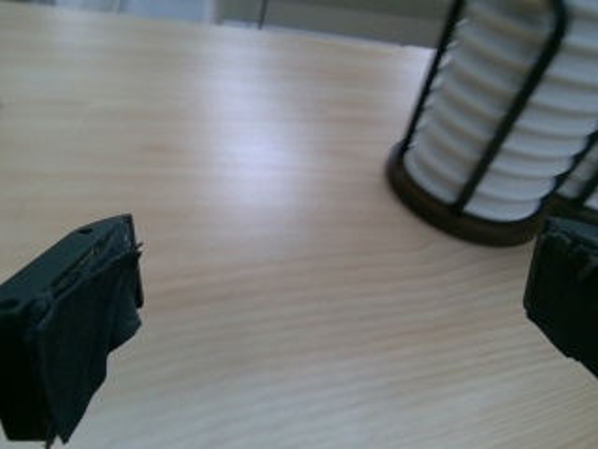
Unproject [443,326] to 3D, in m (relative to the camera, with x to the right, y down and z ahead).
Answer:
(0.067, 0.047, 0.188)

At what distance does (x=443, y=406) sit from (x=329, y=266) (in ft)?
0.256

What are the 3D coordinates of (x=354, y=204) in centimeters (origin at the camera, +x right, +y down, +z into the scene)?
(3.3, -1.2, 24.4)

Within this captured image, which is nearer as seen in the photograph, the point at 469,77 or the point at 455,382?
the point at 455,382

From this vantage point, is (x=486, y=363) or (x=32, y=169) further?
(x=32, y=169)

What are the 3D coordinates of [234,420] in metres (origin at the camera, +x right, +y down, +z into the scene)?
(-0.022, 0.067, 0.138)

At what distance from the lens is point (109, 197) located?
207mm

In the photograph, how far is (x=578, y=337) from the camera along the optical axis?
8.0 centimetres

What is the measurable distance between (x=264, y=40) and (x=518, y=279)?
348mm

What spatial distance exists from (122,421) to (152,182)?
0.129 metres

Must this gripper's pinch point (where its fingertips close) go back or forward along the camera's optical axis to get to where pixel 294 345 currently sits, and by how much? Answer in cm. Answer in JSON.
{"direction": "forward", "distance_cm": 5.1}

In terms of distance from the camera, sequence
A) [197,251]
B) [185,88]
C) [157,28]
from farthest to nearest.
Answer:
1. [157,28]
2. [185,88]
3. [197,251]

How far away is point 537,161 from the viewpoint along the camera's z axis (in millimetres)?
212

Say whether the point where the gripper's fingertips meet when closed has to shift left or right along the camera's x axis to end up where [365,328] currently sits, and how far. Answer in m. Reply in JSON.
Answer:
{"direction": "right", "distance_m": 0.022}

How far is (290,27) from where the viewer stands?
61.72 inches

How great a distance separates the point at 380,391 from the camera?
157 mm

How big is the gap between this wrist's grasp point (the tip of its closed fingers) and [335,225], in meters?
0.113

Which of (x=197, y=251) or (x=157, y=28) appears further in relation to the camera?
(x=157, y=28)

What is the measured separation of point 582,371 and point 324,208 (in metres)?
0.146

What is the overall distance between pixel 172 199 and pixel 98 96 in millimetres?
123

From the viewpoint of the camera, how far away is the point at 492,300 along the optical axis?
0.678ft

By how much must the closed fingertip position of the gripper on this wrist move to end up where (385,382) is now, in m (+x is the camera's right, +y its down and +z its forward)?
(0.027, 0.055, 0.046)

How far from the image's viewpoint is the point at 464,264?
223 millimetres

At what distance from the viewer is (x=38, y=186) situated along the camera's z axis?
20.2 centimetres

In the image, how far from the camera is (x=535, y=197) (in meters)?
0.230

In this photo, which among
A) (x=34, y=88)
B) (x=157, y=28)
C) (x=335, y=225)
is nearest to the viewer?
(x=335, y=225)
